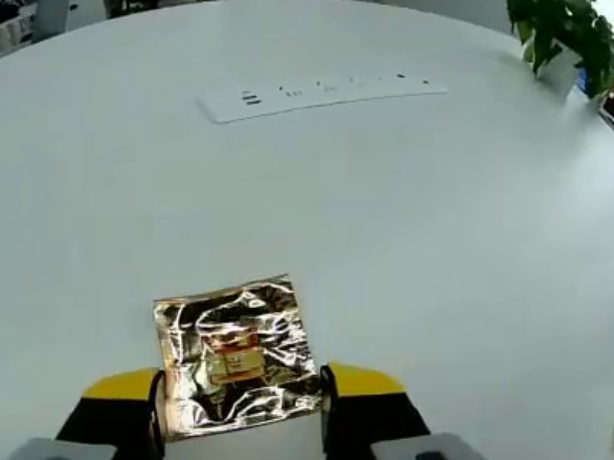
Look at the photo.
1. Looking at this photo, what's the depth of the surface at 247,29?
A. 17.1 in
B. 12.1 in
A. 17.1 in
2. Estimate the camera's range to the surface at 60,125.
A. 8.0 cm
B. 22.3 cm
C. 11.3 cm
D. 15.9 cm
B. 22.3 cm
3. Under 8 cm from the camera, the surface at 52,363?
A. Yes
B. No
B. No
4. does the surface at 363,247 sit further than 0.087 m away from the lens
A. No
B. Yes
B. Yes
